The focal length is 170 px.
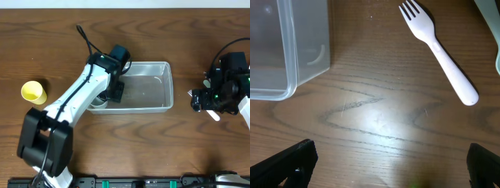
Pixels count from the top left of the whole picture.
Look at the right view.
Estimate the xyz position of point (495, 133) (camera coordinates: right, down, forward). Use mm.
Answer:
(171, 56, 225)

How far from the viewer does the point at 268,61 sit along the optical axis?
0.268 metres

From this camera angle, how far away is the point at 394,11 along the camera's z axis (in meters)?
0.208

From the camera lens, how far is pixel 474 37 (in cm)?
19.6

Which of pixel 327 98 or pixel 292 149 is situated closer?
pixel 292 149

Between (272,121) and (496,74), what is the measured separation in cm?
35.4

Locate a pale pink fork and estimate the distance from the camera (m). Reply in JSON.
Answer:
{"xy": [440, 52], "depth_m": 0.207}

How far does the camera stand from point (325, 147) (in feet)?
0.973

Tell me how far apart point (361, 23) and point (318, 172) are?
26.7 centimetres

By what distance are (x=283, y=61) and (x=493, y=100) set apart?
0.305m

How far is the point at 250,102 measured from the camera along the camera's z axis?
0.301 meters

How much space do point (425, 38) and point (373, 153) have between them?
194mm

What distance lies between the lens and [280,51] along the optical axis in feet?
0.847

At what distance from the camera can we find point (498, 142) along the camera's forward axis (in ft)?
0.749

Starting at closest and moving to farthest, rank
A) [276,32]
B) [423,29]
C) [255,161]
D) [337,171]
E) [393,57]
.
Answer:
1. [423,29]
2. [393,57]
3. [276,32]
4. [337,171]
5. [255,161]

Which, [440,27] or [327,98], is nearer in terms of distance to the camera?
[440,27]

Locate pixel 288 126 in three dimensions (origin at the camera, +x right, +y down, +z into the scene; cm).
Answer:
(-14.5, 5.4, 29.9)

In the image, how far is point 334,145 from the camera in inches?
11.49
